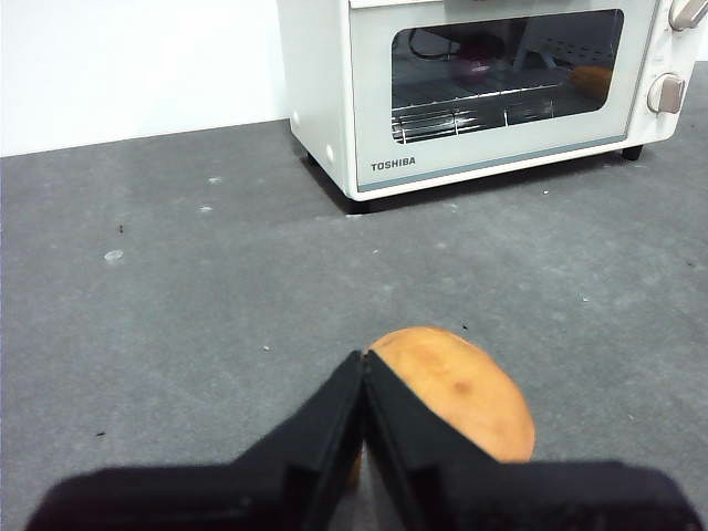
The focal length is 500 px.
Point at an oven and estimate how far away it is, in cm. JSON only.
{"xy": [322, 90], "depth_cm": 43.3}
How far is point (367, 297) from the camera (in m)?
0.359
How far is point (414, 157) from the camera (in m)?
0.443
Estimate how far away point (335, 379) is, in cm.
11.1
